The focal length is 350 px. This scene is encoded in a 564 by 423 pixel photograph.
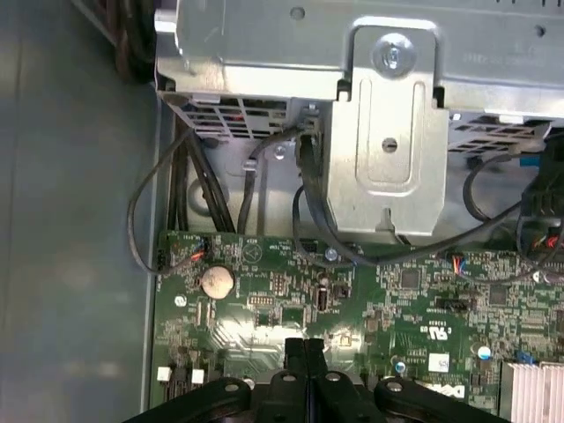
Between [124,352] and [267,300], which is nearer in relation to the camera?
[124,352]

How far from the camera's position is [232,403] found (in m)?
0.098

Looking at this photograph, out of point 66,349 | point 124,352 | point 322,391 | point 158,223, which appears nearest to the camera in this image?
point 322,391

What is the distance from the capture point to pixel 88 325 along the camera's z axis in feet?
0.481

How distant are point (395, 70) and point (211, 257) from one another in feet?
0.487

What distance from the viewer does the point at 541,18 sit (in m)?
0.142

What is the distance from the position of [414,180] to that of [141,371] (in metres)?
0.192

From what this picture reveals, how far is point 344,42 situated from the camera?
142 millimetres

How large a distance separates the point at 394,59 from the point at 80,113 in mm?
125

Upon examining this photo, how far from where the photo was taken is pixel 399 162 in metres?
0.141

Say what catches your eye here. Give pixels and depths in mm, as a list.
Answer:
- coin battery [217, 280]: 216 mm
- metal drive cage [382, 151]: 141 mm

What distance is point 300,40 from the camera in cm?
14.2

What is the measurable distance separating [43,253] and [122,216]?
0.203ft

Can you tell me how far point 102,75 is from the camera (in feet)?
0.477

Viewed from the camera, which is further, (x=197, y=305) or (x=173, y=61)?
(x=197, y=305)

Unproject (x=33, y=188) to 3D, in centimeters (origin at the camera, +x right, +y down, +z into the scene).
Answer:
(-7.6, -0.8, 10.7)

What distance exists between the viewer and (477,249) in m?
0.225

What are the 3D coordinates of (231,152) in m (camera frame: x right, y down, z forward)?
(-0.033, -0.043, 0.238)
